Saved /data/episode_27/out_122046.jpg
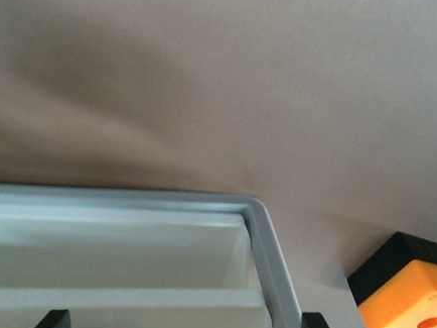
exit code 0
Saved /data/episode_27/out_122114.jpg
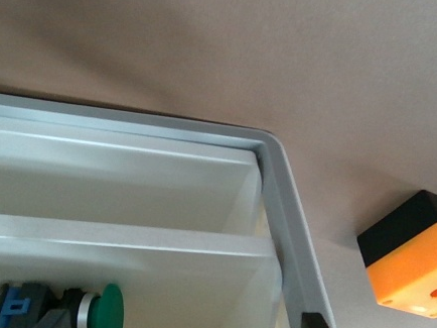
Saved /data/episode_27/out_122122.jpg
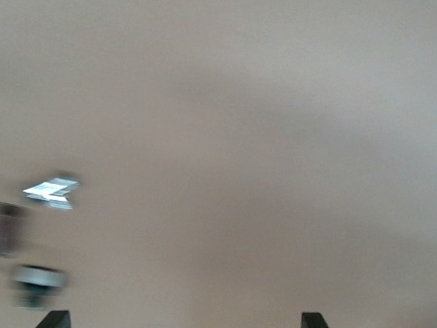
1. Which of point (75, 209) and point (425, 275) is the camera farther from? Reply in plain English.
Point (425, 275) lies farther out.
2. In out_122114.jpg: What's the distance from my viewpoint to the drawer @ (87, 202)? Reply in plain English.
The drawer @ (87, 202) sits about 0.267 metres away.
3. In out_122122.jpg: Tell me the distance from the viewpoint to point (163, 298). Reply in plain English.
The depth is 0.564 metres.
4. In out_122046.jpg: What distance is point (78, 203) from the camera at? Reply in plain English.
Point (78, 203) sits about 0.267 metres away.
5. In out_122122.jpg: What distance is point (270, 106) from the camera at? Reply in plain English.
I'd say 0.494 metres.
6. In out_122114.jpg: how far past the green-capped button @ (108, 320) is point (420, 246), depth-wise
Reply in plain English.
0.089 metres.
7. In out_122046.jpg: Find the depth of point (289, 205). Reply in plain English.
It's roughly 0.312 metres from the lens.
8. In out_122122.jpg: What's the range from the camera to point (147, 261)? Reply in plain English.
Close to 0.538 metres.
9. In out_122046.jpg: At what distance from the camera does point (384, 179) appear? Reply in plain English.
About 0.305 metres from the camera.
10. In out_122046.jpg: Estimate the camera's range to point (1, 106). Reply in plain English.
0.235 metres.
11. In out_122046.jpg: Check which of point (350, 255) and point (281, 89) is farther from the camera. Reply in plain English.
My answer is point (350, 255).
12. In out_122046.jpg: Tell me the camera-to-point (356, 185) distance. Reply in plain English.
I'd estimate 0.306 metres.
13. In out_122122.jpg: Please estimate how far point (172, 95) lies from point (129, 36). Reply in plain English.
~0.081 metres
